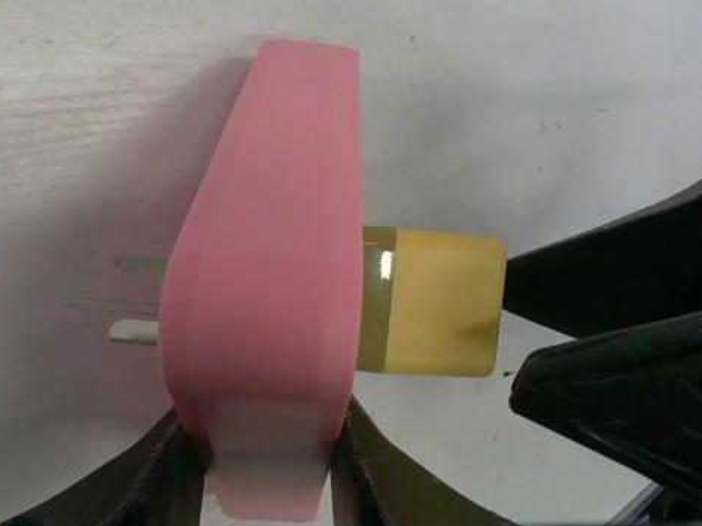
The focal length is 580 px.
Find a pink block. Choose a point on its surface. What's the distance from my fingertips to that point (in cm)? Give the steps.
Where the fingertips would meet: pixel (271, 398), depth ≈ 14.8 cm
Pink block: pixel (261, 294), depth ≈ 9.1 cm
Ahead = object depth - fingertip depth = 9.1 - 14.8 = -5.7 cm
Right of the fingertips ≈ 0.2 cm
Down from the fingertips ≈ -2.6 cm
Total distance = √(ahead² + right² + down²) = √((-5.7)² + 0.2² + (-2.6)²) = 6.3 cm
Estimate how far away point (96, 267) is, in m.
0.167
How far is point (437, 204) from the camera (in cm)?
25.3
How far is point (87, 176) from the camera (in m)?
0.163
